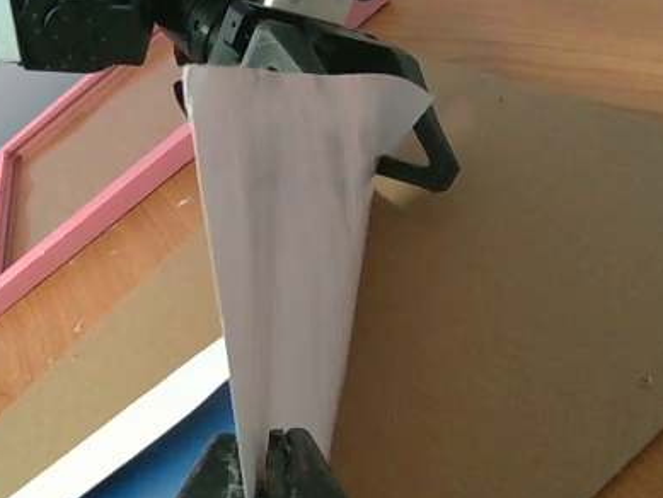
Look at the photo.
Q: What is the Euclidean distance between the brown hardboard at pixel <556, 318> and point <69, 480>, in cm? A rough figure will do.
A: 27 centimetres.
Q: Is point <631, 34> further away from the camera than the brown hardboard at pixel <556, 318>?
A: Yes.
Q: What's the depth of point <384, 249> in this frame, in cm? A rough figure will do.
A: 36 centimetres.
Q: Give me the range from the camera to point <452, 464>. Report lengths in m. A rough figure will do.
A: 0.26 metres.
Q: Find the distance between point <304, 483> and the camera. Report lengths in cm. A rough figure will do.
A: 7 centimetres.
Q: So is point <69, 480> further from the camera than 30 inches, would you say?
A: No.
